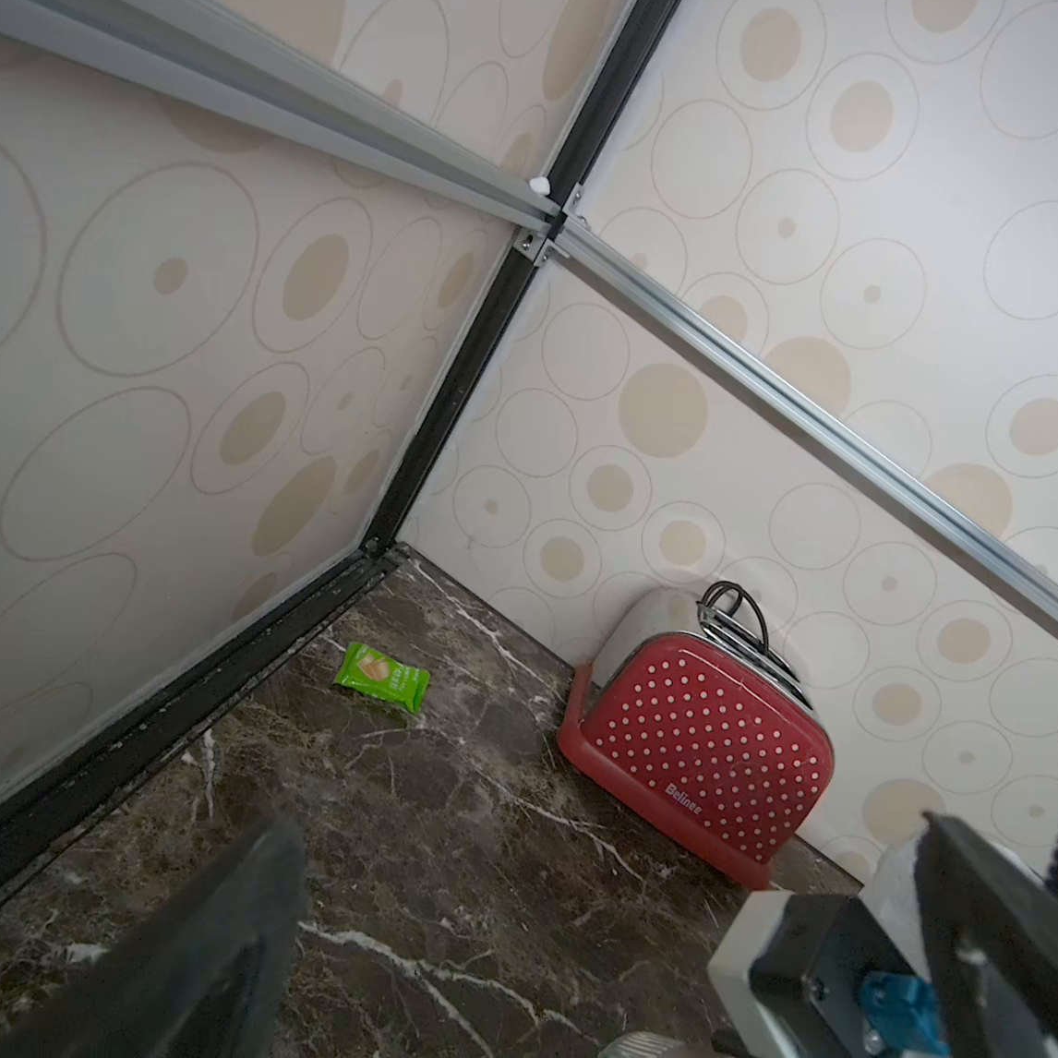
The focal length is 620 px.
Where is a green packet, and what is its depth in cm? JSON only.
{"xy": [370, 671], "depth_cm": 59.2}
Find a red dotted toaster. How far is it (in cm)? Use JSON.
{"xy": [691, 728], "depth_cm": 63.5}
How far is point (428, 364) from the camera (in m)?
0.676
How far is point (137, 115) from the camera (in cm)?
23.0
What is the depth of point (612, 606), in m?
0.817
